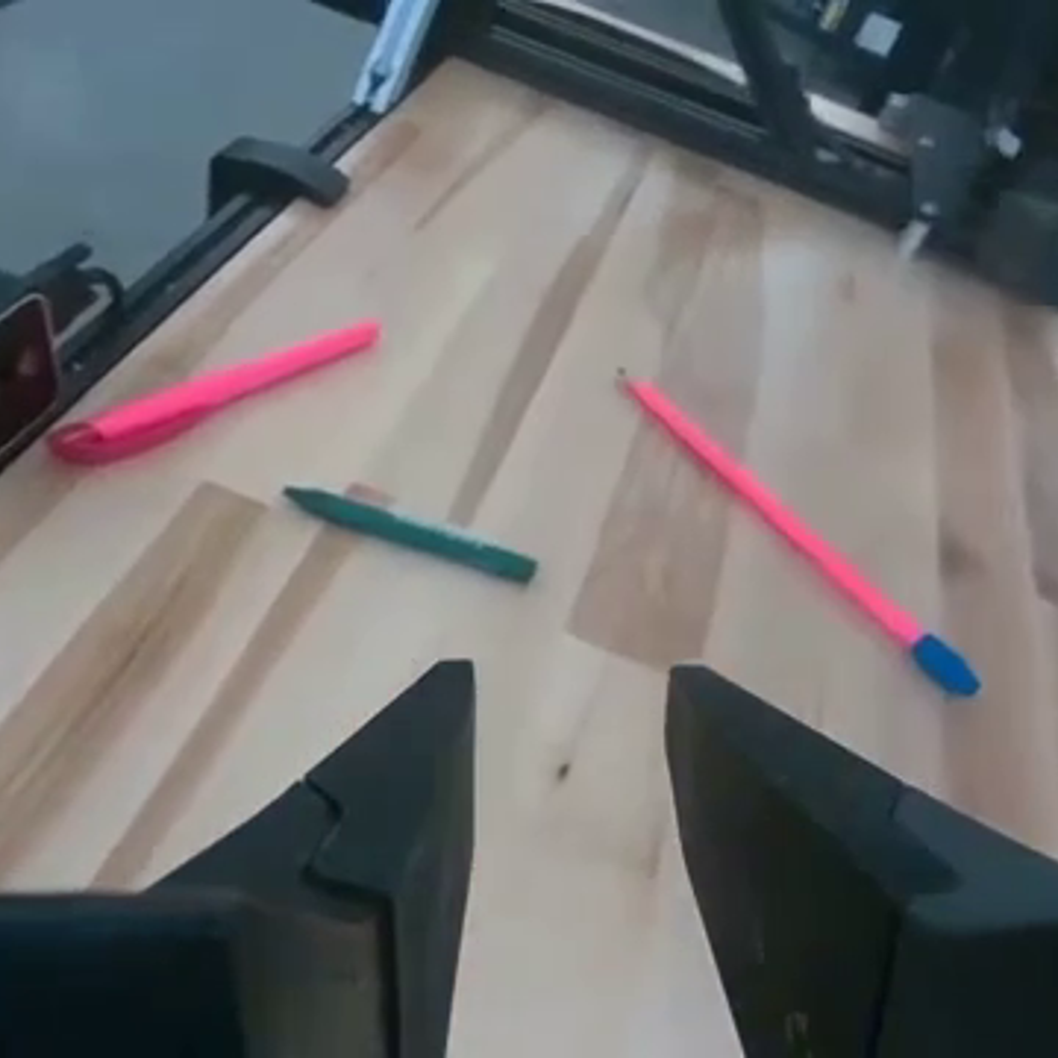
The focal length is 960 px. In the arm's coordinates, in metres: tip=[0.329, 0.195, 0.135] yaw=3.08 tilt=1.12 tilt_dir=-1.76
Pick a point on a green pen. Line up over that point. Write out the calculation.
Green pen: at (418, 536)
Where the gripper would land: (357, 1054)
Gap right in the picture ≈ 0.004 m
Gap up in the picture ≈ 0.159 m
Picture right, in the arm's axes = (cos(yaw), sin(yaw)) = (cos(3.08), sin(3.08)) = (-0.998, 0.062)
Picture up, in the arm's axes = (-sin(yaw), cos(yaw)) = (-0.062, -0.998)
Move = gap right × picture right + gap up × picture up = 0.004 × (-0.998, 0.062) + 0.159 × (-0.062, -0.998) = (-0.014, -0.158) m
New position = tip + move = (0.329, 0.195) + (-0.014, -0.158) = (0.315, 0.037) m
Distance to move = √((-0.014)² + (-0.158)²) = 0.159 m
Already lined up (within 0.02 m)? 0.159 ≥ 0.02, so no
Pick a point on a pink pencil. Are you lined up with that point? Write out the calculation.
Pink pencil: at (792, 542)
Where the gripper would land: (357, 1054)
Gap right in the picture ≈ 0.151 m
Gap up in the picture ≈ 0.191 m
Picture right, in the arm's axes = (cos(yaw), sin(yaw)) = (cos(3.08), sin(3.08)) = (-0.998, 0.062)
Picture up, in the arm's axes = (-sin(yaw), cos(yaw)) = (-0.062, -0.998)
Move = gap right × picture right + gap up × picture up = 0.151 × (-0.998, 0.062) + 0.191 × (-0.062, -0.998) = (-0.163, -0.181) m
New position = tip + move = (0.329, 0.195) + (-0.163, -0.181) = (0.166, 0.014) m
Distance to move = √((-0.163)² + (-0.181)²) = 0.244 m
Lined up (within 0.02 m)? 0.244 ≥ 0.02, so no
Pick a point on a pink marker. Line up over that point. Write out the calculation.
Pink marker: at (216, 395)
Where the gripper would land: (357, 1054)
Gap right in the picture ≈ -0.072 m
Gap up in the picture ≈ 0.207 m
Picture right, in the arm's axes = (cos(yaw), sin(yaw)) = (cos(3.08), sin(3.08)) = (-0.998, 0.062)
Picture up, in the arm's axes = (-sin(yaw), cos(yaw)) = (-0.062, -0.998)
Move = gap right × picture right + gap up × picture up = -0.072 × (-0.998, 0.062) + 0.207 × (-0.062, -0.998) = (0.059, -0.211) m
New position = tip + move = (0.329, 0.195) + (0.059, -0.211) = (0.388, -0.016) m
Distance to move = √(0.059² + (-0.211)²) = 0.219 m
Already lined up (within 0.02 m)? 0.219 ≥ 0.02, so no
